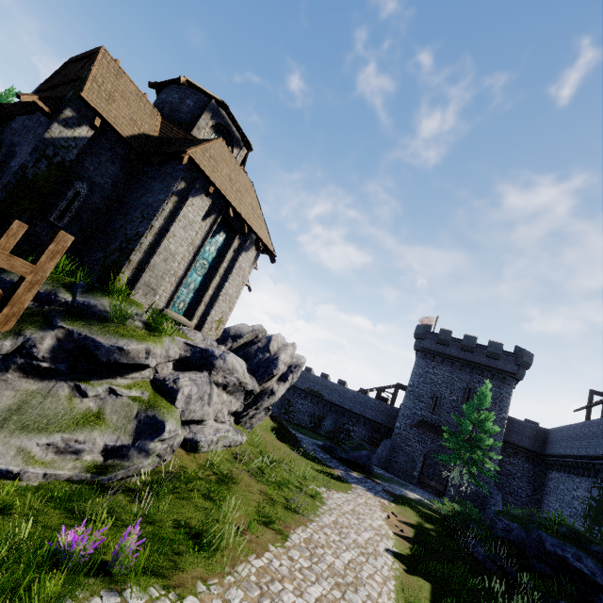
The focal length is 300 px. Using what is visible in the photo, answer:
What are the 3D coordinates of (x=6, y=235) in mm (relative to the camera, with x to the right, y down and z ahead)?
(-8603, -1935, 8781)

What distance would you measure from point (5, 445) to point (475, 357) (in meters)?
37.4

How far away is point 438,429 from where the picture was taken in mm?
32219

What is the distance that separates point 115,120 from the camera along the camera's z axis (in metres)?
11.7

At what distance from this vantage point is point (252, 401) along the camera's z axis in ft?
50.2

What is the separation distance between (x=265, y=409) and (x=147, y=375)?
27.7 feet

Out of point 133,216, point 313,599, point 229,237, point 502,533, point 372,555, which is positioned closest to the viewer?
point 313,599

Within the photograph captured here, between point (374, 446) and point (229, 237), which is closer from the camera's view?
point (229, 237)

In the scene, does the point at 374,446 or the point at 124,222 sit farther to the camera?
the point at 374,446

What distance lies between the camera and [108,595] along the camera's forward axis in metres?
4.52

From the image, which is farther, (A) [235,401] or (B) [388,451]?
(B) [388,451]

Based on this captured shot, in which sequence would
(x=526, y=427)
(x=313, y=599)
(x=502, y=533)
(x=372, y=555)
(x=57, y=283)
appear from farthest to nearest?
(x=526, y=427), (x=502, y=533), (x=372, y=555), (x=57, y=283), (x=313, y=599)

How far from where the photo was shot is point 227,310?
15.3 metres

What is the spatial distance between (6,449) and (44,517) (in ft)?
5.76

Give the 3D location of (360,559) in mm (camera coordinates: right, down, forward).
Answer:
(1816, 7946, 9297)

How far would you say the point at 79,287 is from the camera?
8.65 meters

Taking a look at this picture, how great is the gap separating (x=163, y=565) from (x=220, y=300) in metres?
10.2

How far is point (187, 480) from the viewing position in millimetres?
8602

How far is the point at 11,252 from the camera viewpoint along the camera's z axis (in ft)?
33.5

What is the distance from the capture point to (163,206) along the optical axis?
36.9ft

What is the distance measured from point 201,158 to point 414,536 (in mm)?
19381

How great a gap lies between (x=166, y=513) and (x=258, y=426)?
13.3 metres

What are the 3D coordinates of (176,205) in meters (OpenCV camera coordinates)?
(-4.83, -3.70, 11.66)
